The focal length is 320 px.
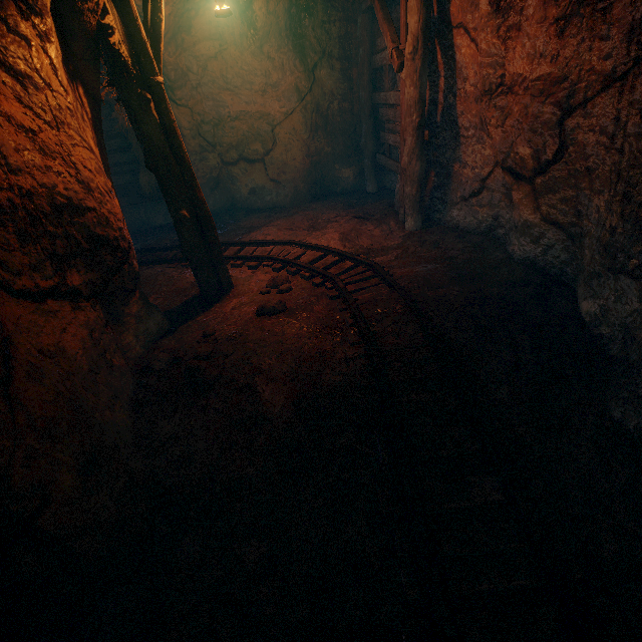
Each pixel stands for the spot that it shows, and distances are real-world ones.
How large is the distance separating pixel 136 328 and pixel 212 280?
1367 millimetres

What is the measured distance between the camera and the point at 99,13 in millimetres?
3342

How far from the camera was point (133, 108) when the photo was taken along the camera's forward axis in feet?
12.7

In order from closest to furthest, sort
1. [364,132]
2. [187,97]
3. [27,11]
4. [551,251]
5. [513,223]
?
[27,11] < [551,251] < [513,223] < [187,97] < [364,132]

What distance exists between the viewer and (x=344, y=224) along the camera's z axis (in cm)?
709

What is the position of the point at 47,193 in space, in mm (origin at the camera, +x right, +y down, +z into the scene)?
(-2307, -1079, 2709)

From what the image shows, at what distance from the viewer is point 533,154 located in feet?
13.0

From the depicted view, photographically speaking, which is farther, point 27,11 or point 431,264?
point 431,264

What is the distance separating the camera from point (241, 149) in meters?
8.84

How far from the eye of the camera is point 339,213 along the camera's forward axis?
8.00 metres

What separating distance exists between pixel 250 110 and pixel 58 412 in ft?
27.7

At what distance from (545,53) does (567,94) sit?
0.48 m

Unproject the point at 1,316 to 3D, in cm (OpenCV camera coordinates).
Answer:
(-223, -3, 224)

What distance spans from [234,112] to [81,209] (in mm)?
6645

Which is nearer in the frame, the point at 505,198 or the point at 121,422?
the point at 121,422

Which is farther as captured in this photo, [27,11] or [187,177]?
[187,177]

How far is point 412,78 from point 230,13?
9.40 feet

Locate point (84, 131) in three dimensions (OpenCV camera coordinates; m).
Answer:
(-2.38, -1.90, 3.23)

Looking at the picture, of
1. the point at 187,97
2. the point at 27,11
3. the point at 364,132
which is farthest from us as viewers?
the point at 364,132

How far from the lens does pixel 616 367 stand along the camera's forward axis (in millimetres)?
3061

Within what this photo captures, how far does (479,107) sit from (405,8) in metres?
1.98

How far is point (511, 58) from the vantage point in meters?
3.79

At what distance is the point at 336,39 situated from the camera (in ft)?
25.7
